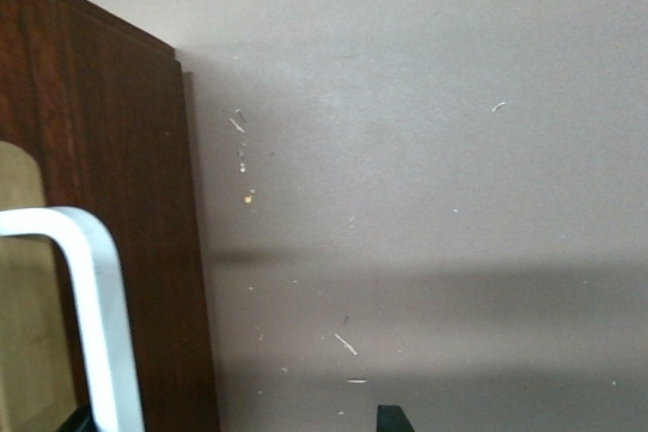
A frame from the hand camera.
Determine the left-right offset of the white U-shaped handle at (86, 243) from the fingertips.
My estimate is 1.6 in to the left.
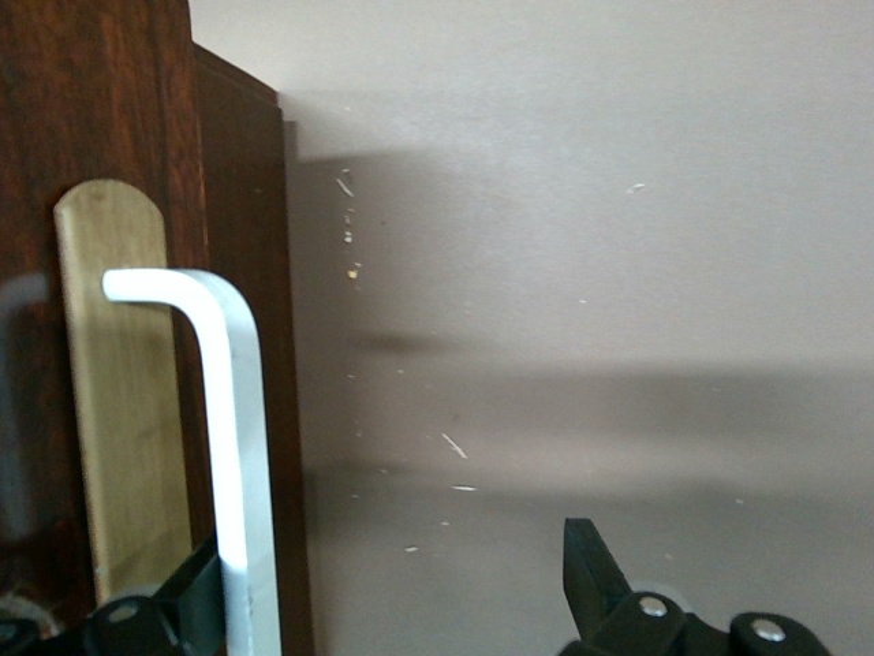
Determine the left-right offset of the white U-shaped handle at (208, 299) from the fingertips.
My estimate is 1.7 in to the left.
